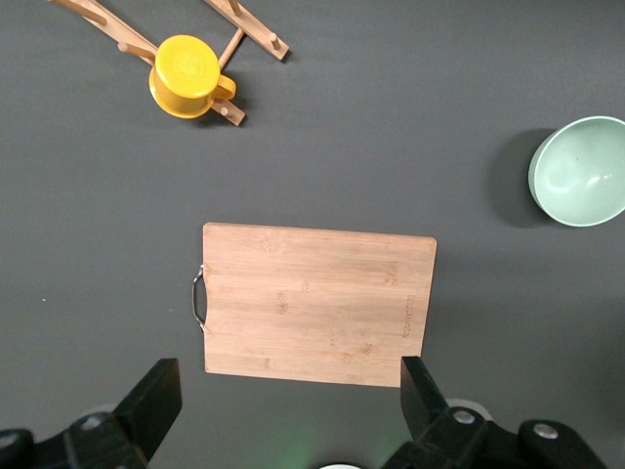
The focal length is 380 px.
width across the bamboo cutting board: 325 mm
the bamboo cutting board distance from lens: 563 mm
